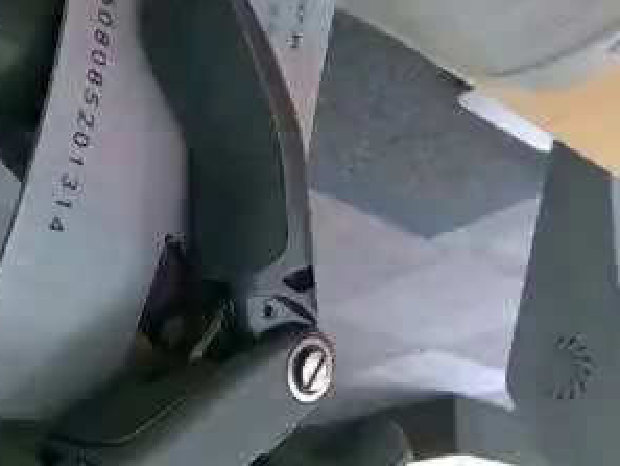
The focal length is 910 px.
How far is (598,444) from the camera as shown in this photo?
124.8 cm

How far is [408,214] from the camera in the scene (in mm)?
2093

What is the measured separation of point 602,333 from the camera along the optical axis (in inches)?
50.97

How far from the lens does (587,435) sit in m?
1.267

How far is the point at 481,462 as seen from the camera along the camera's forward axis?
131.88 inches

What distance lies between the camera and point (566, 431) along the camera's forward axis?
50.89 inches

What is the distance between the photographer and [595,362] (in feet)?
4.229
